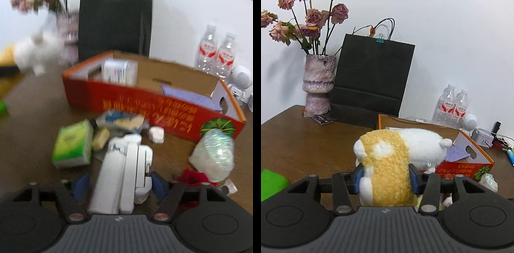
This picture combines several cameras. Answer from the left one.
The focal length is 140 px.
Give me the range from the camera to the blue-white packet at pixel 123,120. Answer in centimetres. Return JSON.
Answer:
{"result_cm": 20.3}
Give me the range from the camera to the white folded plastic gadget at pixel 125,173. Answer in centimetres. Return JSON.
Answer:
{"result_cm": 12.3}
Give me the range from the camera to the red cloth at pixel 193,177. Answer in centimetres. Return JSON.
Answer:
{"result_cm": 13.5}
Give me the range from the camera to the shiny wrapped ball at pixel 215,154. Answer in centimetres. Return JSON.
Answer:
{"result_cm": 14.2}
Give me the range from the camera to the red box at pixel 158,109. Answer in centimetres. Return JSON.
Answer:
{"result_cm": 20.3}
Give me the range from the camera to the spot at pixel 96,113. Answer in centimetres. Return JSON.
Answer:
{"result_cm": 26.2}
